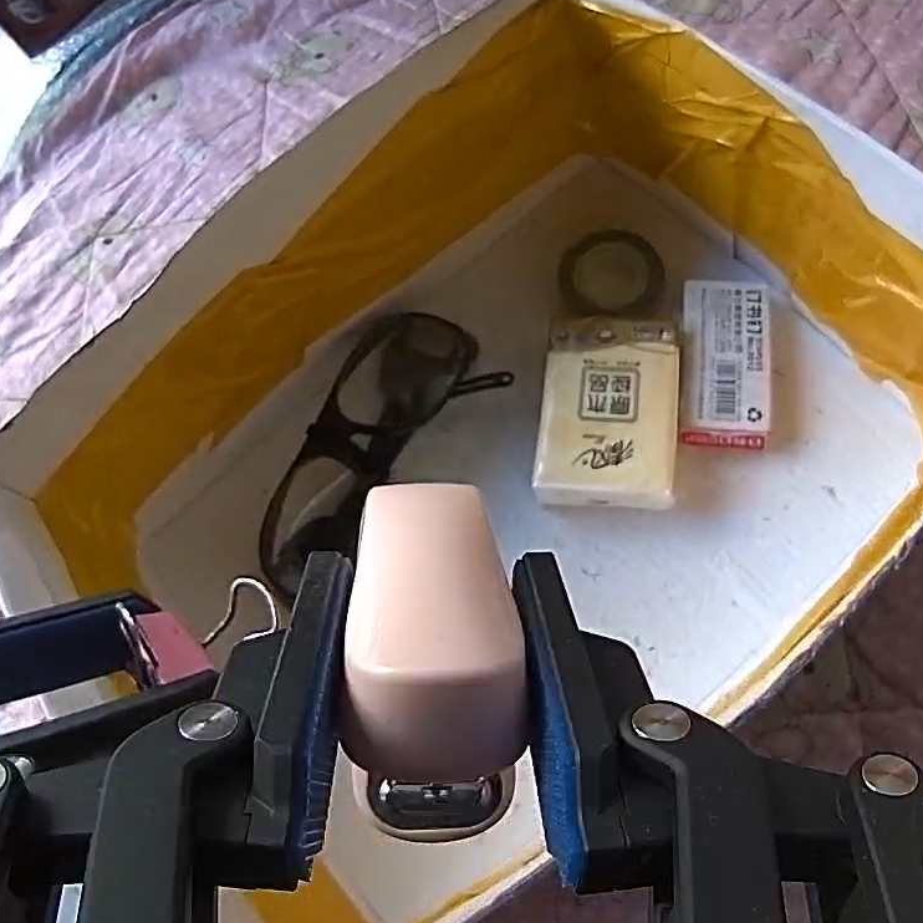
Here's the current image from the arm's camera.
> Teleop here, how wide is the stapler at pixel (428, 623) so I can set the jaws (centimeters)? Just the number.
2.3
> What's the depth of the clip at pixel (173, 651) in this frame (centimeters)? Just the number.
15.1
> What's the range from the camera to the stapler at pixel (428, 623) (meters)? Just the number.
0.102
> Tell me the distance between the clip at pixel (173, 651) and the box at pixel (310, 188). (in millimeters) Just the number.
187
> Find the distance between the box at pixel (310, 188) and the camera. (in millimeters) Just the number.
284
